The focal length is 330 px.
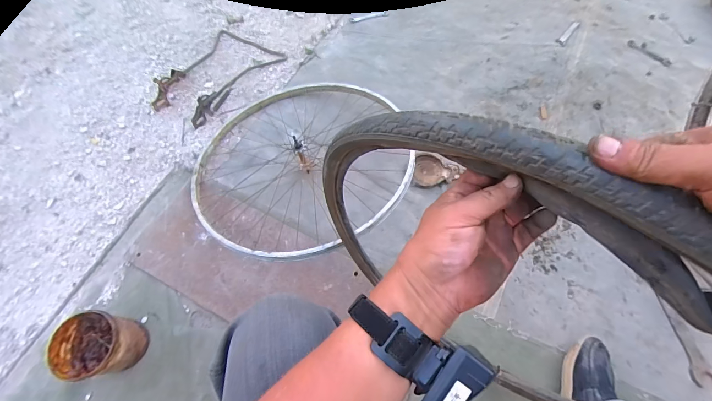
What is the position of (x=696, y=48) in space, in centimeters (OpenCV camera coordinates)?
(119.6, -53.2, 116.9)

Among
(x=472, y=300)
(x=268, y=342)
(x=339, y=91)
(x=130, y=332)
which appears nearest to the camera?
(x=472, y=300)

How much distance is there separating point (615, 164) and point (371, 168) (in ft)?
2.39

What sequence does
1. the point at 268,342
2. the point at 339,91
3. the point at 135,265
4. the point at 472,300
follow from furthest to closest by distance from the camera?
1. the point at 339,91
2. the point at 135,265
3. the point at 268,342
4. the point at 472,300

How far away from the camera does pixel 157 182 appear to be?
90.8 centimetres

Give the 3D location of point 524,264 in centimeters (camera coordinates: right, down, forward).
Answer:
(43.2, 16.5, 85.6)

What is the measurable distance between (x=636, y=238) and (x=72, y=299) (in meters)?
1.07

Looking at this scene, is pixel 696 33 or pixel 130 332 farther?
pixel 696 33

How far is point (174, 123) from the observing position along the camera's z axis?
988 millimetres

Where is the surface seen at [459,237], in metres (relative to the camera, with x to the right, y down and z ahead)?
(0.079, 0.028, 0.254)

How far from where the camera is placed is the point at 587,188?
218mm

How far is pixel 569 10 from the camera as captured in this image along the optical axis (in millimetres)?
1232

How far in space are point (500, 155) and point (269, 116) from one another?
2.820 feet

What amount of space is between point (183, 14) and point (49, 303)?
95.5cm

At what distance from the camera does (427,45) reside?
3.789 feet

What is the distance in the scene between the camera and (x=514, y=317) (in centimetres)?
78.6

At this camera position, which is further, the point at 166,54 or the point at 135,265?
the point at 166,54

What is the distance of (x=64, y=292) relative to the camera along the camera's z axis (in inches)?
31.68

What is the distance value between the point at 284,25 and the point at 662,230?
1230mm

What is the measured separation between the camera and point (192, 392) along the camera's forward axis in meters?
0.69

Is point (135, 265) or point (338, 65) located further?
point (338, 65)

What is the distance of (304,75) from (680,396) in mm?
1241

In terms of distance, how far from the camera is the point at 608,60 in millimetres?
1134
